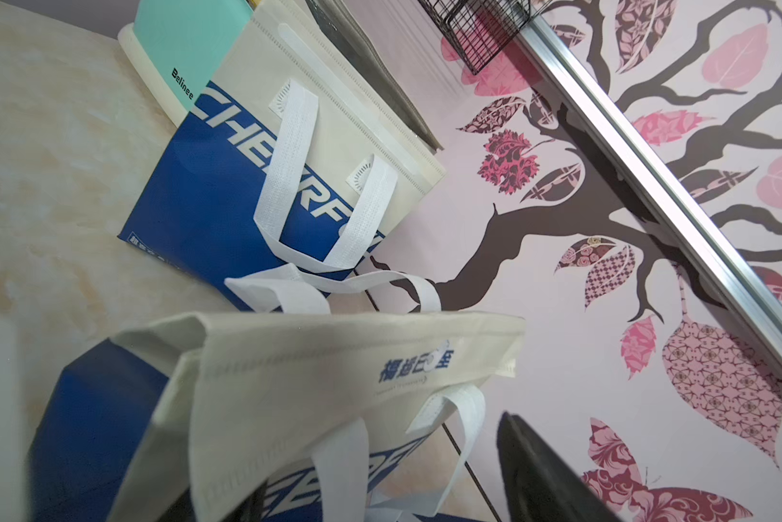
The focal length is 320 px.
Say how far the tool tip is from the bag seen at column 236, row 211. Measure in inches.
10.1 in.
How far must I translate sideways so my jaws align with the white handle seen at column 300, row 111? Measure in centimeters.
Maybe 6.7 cm to the left.
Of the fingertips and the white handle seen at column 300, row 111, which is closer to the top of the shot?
The white handle seen at column 300, row 111 is closer to the top edge than the fingertips.
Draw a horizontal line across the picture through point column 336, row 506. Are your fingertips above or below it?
In the picture, the fingertips are above point column 336, row 506.
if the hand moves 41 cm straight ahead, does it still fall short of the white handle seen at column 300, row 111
Nope
